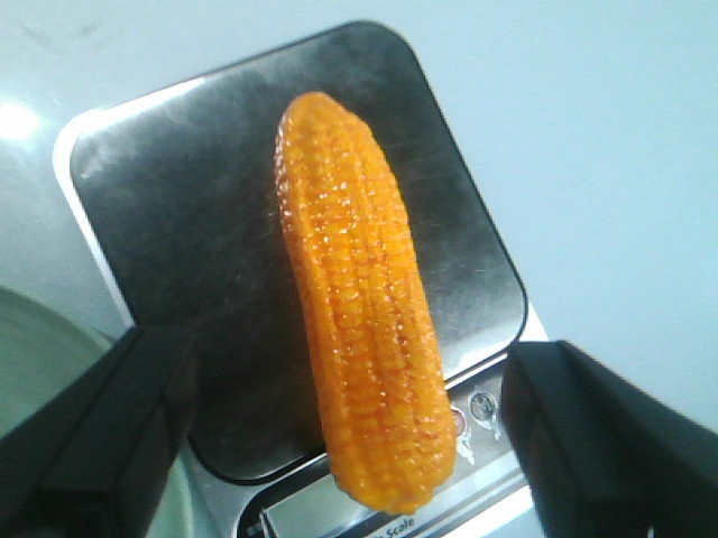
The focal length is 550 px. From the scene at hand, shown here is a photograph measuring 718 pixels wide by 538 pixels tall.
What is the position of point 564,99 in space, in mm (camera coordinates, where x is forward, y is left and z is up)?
(281, -104, 74)

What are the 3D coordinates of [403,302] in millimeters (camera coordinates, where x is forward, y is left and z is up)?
(171, -13, -18)

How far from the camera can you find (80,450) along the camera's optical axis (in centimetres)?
7.4

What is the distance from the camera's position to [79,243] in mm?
226

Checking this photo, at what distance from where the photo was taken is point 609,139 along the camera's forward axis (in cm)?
28.3

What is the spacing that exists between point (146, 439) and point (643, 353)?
0.25 meters

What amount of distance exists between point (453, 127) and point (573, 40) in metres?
0.08

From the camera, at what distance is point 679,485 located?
0.07 metres

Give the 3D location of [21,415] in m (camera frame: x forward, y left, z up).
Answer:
(0.207, 0.126, -0.064)

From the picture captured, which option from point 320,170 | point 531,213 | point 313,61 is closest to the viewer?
point 320,170

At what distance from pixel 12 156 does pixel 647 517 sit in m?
0.25

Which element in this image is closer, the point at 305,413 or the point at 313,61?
the point at 305,413

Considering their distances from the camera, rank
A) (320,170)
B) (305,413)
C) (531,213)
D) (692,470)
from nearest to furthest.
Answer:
(692,470)
(320,170)
(305,413)
(531,213)

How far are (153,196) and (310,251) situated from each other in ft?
0.22

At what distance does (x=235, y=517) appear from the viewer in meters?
0.20

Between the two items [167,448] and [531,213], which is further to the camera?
[531,213]

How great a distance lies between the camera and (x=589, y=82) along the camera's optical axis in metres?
0.29

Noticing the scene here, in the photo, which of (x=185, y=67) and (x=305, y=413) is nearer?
(x=305, y=413)

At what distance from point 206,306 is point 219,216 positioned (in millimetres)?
33

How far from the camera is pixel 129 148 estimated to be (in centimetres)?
19.7

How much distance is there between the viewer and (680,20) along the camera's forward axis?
30.2 centimetres

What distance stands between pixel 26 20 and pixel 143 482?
0.23m

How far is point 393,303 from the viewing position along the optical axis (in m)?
0.17
